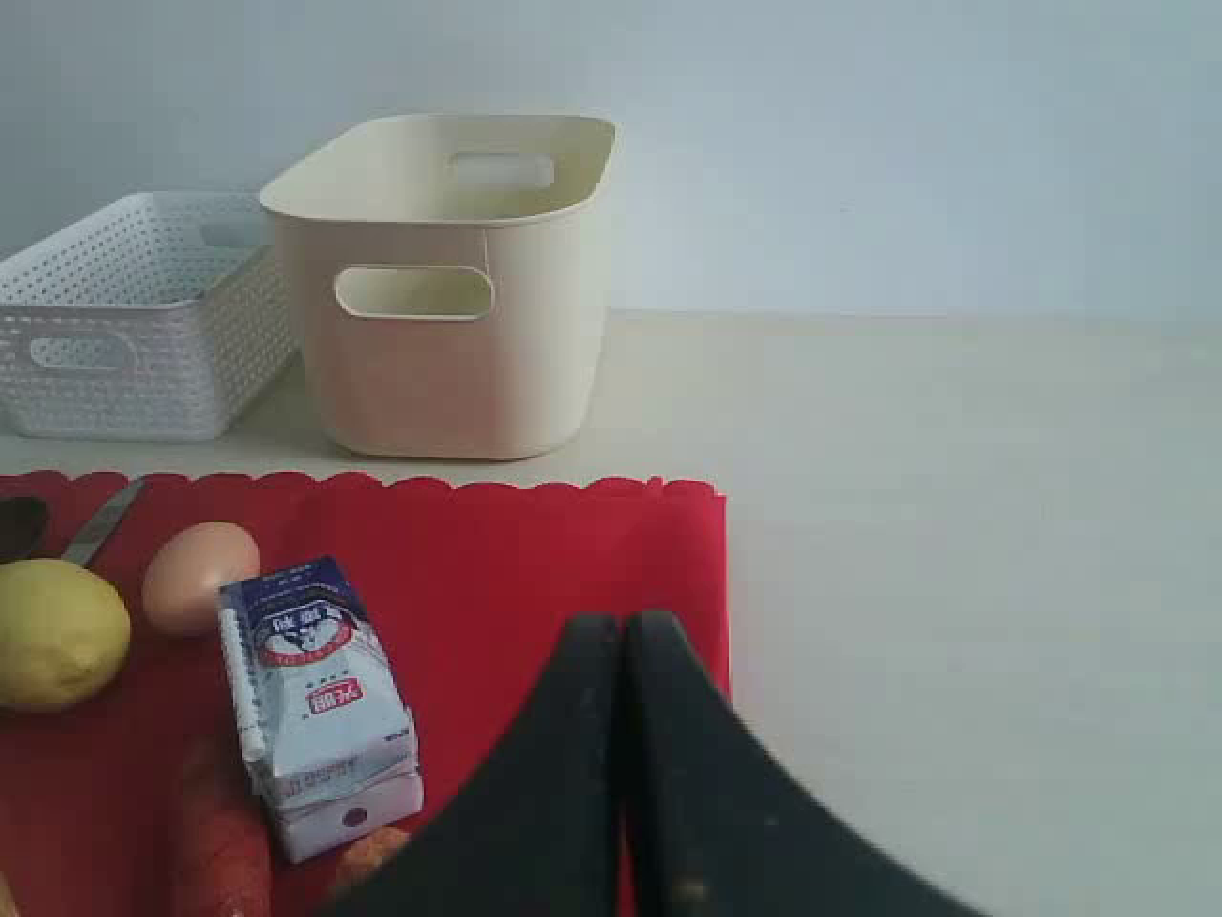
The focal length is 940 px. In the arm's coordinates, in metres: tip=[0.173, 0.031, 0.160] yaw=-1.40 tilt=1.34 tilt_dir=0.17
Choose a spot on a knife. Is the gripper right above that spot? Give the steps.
Knife: pixel (83, 549)
Going straight down, the gripper lands: below the picture
Error right in the picture ≈ -0.252 m
Error up in the picture ≈ 0.270 m
Picture right, in the arm's axes = (cos(yaw), sin(yaw)) = (cos(-1.40), sin(-1.40)) = (0.170, -0.985)
Picture up, in the arm's axes = (-sin(yaw), cos(yaw)) = (0.985, 0.170)
Move = error right × picture right + error up × picture up = -0.252 × (0.170, -0.985) + 0.270 × (0.985, 0.170) = (0.223, 0.294) m
New position = tip + move = (0.173, 0.031) + (0.223, 0.294) = (0.396, 0.325) m
Distance to move = √(0.223² + 0.294²) = 0.369 m
Lined up (within 0.02 m)? 0.369 ≥ 0.02, so no
